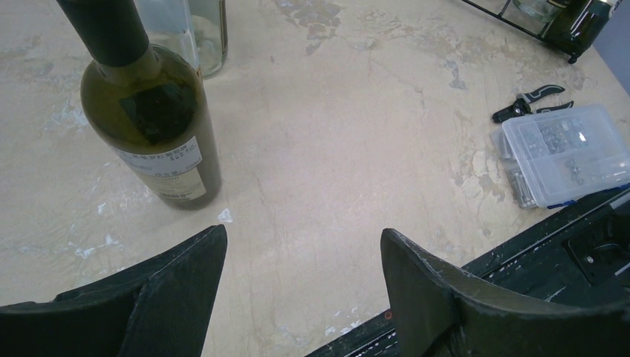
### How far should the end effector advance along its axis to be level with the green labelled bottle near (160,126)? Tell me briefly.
0.075 m in the pointing direction.

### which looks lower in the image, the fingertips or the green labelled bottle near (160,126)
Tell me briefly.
The fingertips are lower in the image.

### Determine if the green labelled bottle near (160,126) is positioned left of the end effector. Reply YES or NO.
YES

